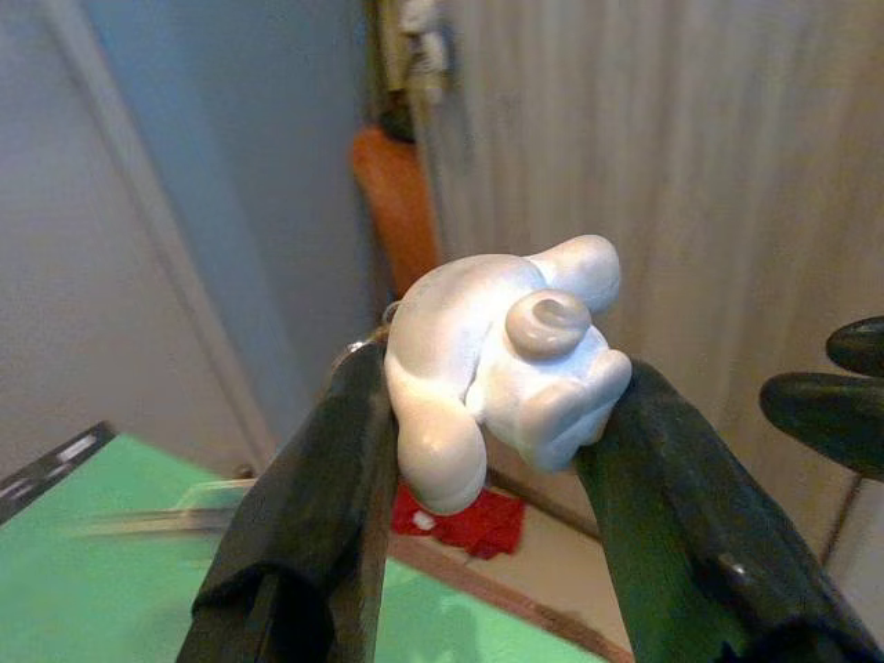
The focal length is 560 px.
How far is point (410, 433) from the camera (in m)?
0.08
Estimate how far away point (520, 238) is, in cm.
71.7
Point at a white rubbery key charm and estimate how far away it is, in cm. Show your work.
Location: (506, 363)
Opposite edges: (389, 399), (624, 355)
Size in pixels = √((624 - 389)² + (399 - 355)²) = 239 px
Real size ≈ 3.5 cm
Distance = focal length · real size / size in pixels = 560 · 3.5 / 239 = 8.2 cm
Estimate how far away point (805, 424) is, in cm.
17.7
